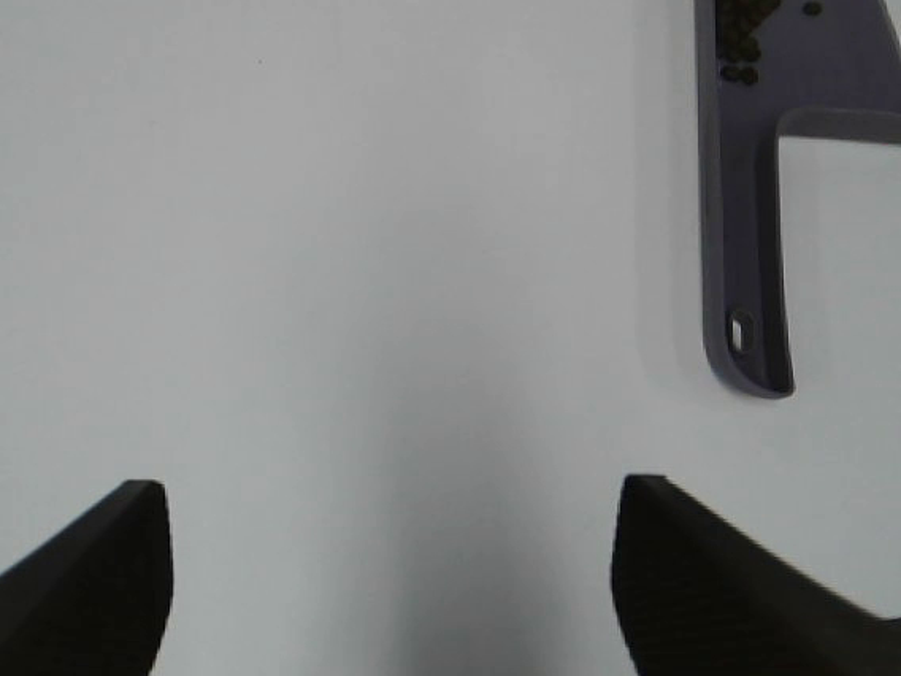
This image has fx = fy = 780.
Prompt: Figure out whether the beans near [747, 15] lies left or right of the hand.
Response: Right

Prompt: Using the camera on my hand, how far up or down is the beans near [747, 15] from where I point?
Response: Up: 7.8 cm

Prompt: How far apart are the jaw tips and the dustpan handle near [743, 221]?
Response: About 30.3 cm

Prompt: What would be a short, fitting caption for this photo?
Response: Dark dustpan holding small brown beans

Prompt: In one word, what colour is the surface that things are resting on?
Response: White

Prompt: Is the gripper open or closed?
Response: Open, with nothing between its fingers

